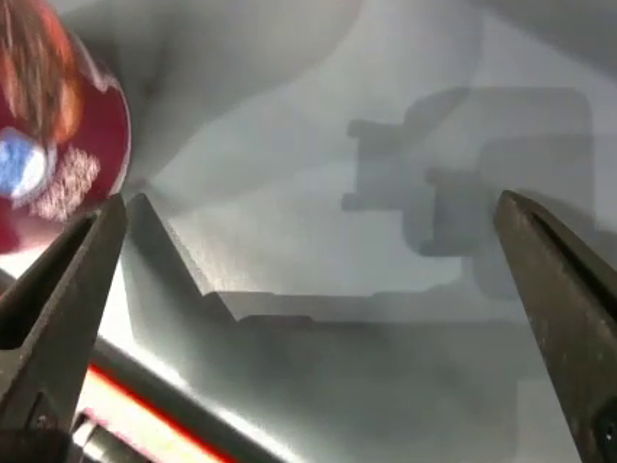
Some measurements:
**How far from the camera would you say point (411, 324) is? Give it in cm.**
Looks like 14.2 centimetres.

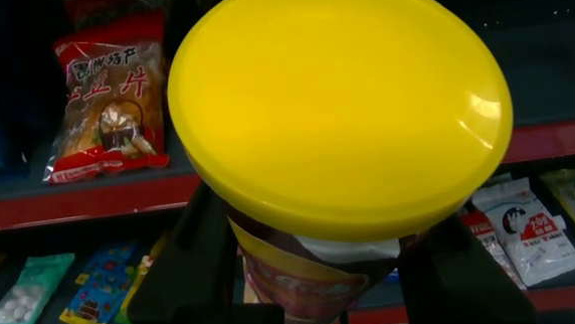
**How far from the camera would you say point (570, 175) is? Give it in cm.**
Looks like 82.0 centimetres.

